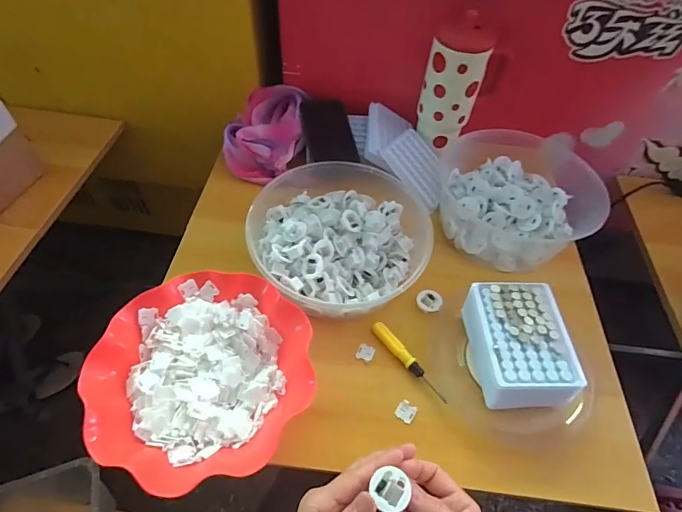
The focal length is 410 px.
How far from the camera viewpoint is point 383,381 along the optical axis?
48.8cm

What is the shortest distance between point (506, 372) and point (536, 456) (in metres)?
0.113

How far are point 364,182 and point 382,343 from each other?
243mm

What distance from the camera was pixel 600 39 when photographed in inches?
24.12

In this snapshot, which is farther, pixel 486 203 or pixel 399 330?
pixel 486 203

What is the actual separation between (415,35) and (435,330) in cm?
52.5

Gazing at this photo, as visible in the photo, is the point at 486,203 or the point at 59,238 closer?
the point at 486,203

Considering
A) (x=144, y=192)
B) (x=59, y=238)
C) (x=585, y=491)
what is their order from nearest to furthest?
(x=585, y=491)
(x=59, y=238)
(x=144, y=192)

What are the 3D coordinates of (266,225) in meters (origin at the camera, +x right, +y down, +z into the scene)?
(-0.102, -0.042, 0.554)

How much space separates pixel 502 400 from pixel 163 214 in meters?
1.170

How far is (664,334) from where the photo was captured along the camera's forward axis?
67.8cm

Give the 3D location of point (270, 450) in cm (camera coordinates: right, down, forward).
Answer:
(-6.5, 18.0, 37.5)

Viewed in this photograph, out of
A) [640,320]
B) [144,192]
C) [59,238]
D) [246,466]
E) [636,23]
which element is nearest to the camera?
[246,466]

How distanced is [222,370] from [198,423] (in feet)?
0.191

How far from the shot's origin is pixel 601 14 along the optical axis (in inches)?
23.15

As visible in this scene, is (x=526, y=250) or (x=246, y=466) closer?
(x=246, y=466)

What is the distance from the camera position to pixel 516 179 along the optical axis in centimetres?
63.4

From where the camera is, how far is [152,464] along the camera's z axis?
1.239 feet

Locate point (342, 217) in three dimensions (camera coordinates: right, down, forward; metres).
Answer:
(0.002, -0.051, 0.542)

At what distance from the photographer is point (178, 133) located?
121.5 cm

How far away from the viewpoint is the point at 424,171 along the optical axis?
662 millimetres

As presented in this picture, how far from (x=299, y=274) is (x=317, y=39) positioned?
44.7cm

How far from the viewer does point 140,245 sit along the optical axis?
126.6cm
